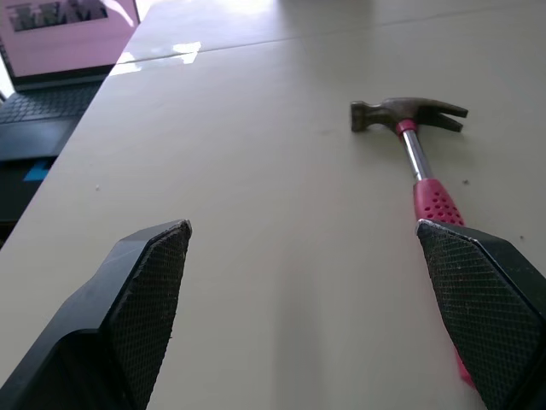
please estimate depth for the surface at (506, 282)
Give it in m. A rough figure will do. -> 0.06 metres
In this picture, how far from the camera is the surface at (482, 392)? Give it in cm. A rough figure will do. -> 7 centimetres
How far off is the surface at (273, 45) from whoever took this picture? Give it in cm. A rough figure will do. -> 35 centimetres
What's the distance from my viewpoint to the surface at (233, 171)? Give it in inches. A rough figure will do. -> 9 inches
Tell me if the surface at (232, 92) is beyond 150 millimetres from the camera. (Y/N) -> Y
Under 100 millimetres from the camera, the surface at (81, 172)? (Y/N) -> N
